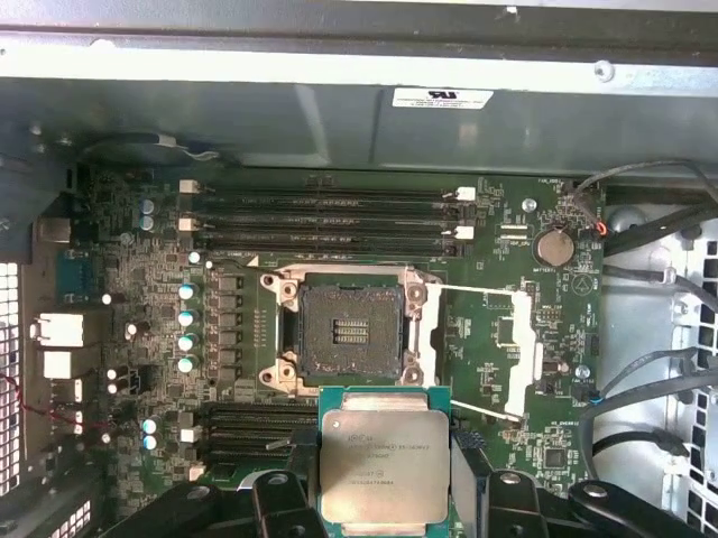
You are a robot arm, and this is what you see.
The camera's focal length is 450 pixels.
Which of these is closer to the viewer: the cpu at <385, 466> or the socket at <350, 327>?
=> the cpu
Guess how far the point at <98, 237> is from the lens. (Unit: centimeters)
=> about 25.4 cm
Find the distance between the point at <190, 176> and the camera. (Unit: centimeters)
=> about 25.2 cm
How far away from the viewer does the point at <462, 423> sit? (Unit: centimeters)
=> about 25.8 cm
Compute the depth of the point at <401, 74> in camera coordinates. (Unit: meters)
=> about 0.103 m
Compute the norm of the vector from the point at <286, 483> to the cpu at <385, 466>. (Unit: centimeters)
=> about 5.0 cm
